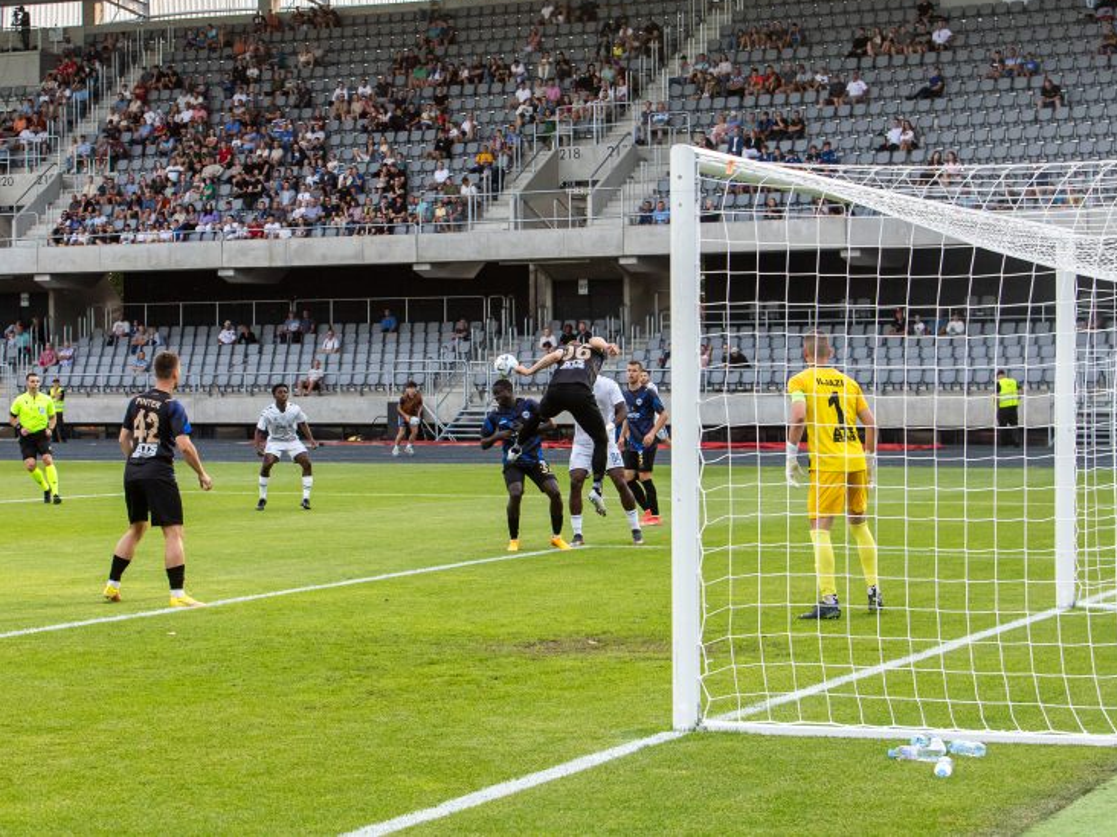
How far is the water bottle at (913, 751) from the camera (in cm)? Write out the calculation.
Edges: (888, 750), (946, 749)
True span ≈ 25.9 cm
Span in the image = sqrt((946 - 888)^2 + (750 - 749)^2) = 58 px
Focal length ≈ 1770 px
Depth = focal length * true span / span in the image = 1770 * 25.9 / 58 = 790.4 cm
